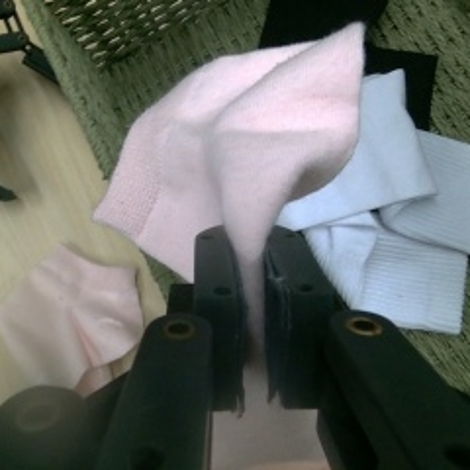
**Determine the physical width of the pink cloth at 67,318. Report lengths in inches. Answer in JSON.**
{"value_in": 3.9}

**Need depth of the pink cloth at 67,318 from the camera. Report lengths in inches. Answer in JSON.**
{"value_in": 11.6}

